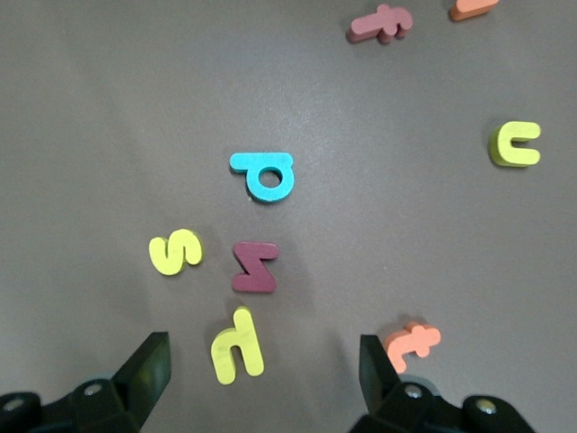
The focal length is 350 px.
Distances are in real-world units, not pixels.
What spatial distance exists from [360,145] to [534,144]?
0.336ft

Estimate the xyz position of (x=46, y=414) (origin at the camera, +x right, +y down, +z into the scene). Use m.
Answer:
(-0.073, 0.058, 0.103)

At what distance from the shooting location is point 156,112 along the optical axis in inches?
7.05

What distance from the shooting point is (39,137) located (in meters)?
0.17

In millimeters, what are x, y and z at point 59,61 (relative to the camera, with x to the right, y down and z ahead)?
(-117, -79, 175)

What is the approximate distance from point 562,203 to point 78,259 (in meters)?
0.26

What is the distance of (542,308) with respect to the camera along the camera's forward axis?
19.4 cm

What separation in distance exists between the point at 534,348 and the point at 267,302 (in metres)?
0.15

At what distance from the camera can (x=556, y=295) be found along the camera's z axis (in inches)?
7.69

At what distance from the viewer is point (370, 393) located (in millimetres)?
129

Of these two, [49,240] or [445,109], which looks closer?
[49,240]

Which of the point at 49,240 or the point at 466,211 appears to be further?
the point at 466,211

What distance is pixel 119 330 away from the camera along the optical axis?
17.3cm

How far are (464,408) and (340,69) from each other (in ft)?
0.54

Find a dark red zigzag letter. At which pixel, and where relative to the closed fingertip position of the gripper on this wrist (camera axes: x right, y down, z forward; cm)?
(254, 267), offset (-0.7, -3.5, 0.9)

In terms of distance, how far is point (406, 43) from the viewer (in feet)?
0.63

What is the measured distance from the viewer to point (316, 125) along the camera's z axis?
0.612 feet
